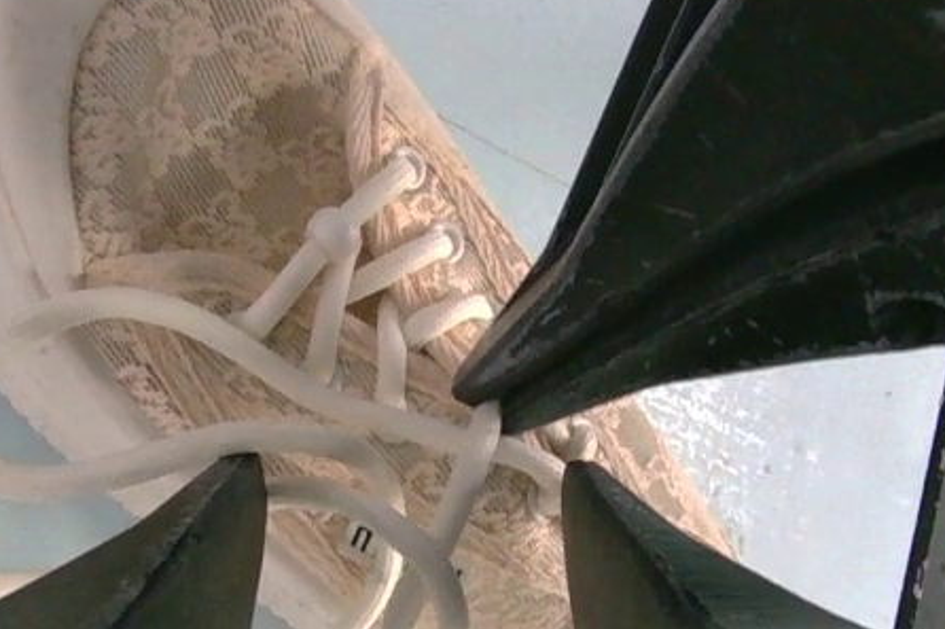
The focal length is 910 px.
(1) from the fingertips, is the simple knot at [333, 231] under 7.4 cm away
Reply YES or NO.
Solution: YES.
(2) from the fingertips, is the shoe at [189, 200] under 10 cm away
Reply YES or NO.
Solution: YES.
